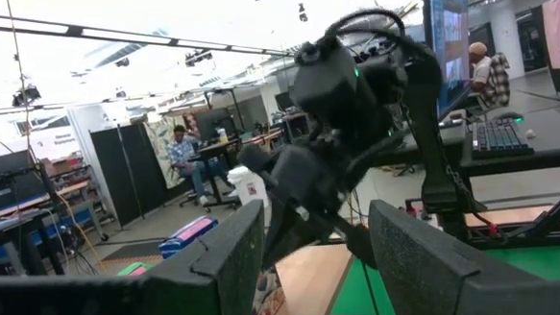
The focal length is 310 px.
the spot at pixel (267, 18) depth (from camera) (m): 5.12
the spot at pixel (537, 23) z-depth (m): 4.79
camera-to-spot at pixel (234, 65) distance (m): 5.55
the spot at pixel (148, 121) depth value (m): 5.48
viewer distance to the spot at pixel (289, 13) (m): 5.13
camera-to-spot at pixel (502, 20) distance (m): 4.76
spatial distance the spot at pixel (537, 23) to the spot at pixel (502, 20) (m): 0.59
